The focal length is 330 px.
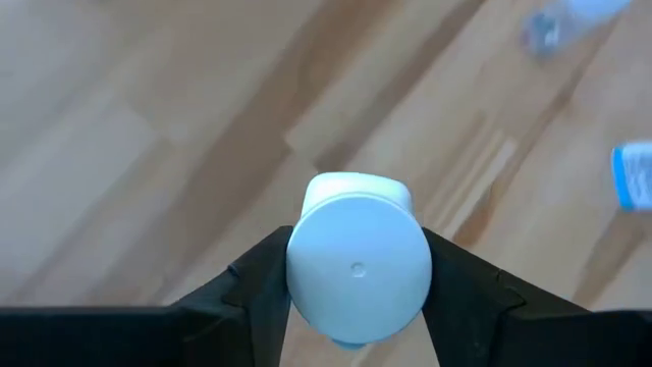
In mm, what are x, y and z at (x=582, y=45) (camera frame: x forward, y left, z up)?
(260, -203, 112)

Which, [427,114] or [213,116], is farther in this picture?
[427,114]

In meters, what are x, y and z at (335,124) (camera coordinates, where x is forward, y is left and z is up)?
(0.222, -0.005, 0.041)

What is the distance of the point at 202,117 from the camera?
0.685 ft

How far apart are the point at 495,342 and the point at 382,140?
17.5cm

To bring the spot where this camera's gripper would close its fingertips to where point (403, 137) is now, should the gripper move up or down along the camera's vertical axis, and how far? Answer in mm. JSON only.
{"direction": "up", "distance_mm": 53}

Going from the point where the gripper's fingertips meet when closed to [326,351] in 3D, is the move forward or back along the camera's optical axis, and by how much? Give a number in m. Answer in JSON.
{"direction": "forward", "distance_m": 0.098}

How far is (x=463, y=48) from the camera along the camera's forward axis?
0.24 m

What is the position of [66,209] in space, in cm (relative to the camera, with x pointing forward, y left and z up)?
(19.1, 15.3, -1.4)

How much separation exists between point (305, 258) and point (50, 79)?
21.3 cm

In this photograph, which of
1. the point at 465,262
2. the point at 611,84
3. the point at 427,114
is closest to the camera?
the point at 465,262

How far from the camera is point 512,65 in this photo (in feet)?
0.81

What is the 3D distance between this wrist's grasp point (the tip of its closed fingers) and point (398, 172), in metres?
0.13

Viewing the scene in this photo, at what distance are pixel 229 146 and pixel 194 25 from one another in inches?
3.26

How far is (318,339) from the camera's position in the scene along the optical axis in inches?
8.15

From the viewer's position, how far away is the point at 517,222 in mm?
236

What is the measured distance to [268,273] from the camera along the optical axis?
0.237ft

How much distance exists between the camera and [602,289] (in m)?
0.24

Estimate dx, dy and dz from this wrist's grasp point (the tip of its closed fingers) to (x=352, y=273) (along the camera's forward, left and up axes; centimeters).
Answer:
(-2.4, 0.4, -0.3)

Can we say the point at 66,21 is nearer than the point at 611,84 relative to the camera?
Yes

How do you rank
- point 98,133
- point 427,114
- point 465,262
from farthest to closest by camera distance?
point 427,114 → point 98,133 → point 465,262

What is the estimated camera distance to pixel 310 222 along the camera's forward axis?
8.6 centimetres

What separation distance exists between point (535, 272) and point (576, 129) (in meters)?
0.12

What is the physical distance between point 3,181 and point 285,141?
0.16 meters

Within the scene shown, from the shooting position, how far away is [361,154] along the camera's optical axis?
223mm

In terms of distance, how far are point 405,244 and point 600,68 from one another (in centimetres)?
28.6

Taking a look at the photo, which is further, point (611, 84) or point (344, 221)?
point (611, 84)
